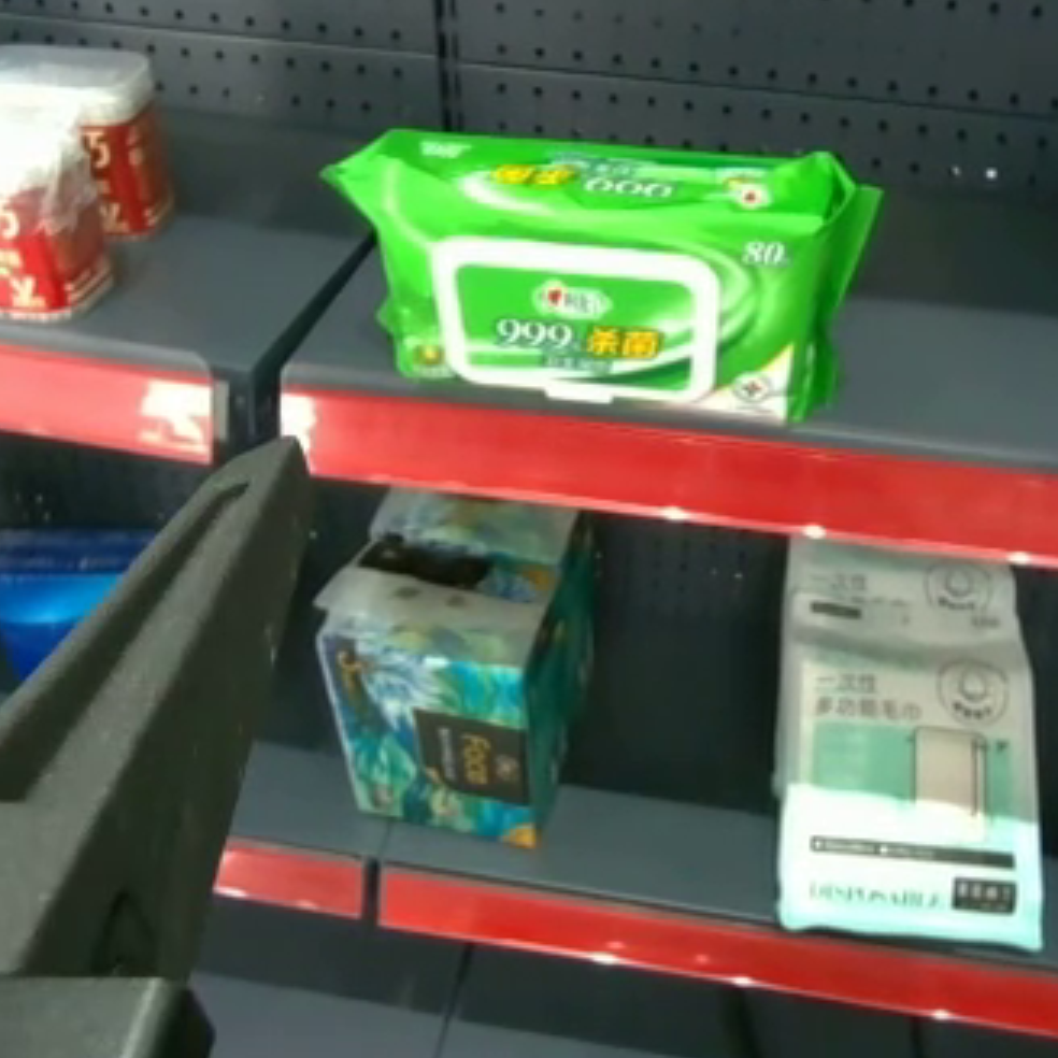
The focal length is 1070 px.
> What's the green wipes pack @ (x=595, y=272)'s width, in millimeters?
approx. 105 mm
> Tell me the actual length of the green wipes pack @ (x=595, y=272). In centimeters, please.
approx. 18.9 cm
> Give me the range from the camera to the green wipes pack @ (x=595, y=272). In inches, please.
approx. 16.2 in
